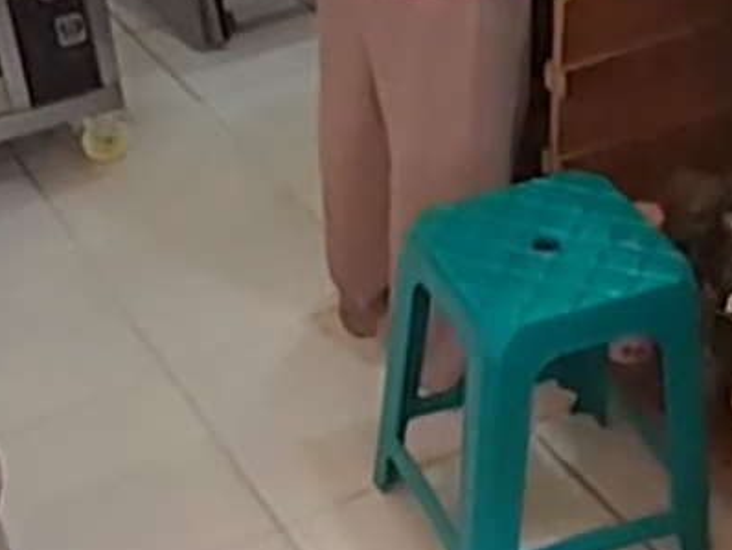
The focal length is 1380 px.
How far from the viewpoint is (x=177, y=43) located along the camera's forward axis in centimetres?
289.9

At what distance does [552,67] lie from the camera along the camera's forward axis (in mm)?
1861

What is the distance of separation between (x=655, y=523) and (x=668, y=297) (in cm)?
33.5

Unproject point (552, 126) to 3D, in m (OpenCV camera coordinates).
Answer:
(0.256, -0.204, 1.909)

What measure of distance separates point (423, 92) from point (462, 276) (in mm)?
412

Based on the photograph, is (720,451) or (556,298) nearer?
(556,298)

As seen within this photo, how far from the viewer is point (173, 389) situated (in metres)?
2.10

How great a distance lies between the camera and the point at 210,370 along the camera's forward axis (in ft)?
6.97

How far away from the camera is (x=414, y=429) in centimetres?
187.9

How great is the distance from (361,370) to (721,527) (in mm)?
580

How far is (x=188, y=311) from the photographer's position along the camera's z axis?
7.361ft

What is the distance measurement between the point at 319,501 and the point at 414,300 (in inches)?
14.02

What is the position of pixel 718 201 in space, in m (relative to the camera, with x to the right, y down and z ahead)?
(0.500, -0.104, 1.971)

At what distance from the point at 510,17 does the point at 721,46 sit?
32.4 centimetres

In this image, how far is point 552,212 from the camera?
1.65 meters

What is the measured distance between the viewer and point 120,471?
6.390 ft

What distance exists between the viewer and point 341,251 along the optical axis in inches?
83.04

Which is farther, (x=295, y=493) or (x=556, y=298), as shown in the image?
(x=295, y=493)

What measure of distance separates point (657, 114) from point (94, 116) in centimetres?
105.2

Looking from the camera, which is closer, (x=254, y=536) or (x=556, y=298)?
(x=556, y=298)

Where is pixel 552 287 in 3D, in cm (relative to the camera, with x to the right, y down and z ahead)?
(20.6, 1.5, 152.8)
